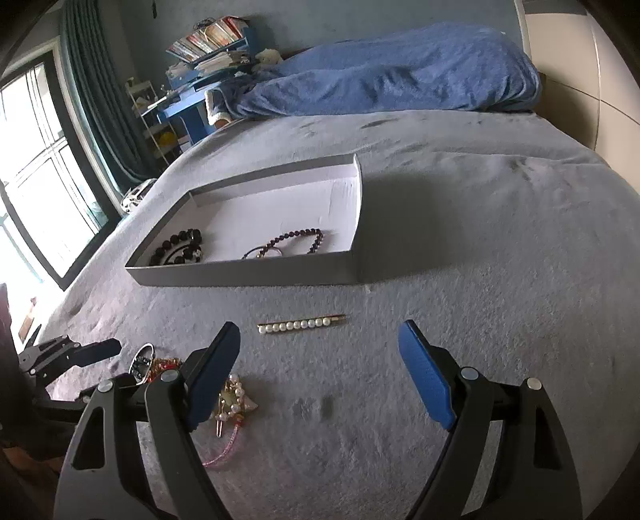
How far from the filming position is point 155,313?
0.228 metres

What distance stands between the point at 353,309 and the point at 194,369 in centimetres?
12.9

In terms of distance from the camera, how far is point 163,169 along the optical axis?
1.761 metres

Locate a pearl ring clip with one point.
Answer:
(232, 396)

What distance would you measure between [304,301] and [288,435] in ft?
0.350

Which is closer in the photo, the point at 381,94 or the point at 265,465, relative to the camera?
the point at 265,465

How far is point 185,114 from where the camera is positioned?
1.469 m

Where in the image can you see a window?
(36, 180)

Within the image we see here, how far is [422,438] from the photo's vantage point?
0.102 meters

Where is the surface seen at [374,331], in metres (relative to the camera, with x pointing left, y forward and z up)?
(-0.040, 0.164, -0.048)

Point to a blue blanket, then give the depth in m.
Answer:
(392, 76), 0.673 m

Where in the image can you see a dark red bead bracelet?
[304, 238]

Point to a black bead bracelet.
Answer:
(180, 248)

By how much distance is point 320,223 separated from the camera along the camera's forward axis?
26.8cm

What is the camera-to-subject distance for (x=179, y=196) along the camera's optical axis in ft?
1.580

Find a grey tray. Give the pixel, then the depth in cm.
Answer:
[248, 276], 21.1 cm

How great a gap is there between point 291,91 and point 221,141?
36.3 cm

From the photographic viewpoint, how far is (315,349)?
16.5 centimetres

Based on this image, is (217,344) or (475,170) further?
(475,170)

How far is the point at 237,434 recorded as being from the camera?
12.6 cm

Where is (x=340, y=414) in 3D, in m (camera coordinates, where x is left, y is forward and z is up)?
(-0.014, 0.127, -0.091)

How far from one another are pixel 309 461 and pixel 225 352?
0.085 metres

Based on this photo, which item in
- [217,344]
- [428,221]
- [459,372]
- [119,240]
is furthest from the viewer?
[119,240]
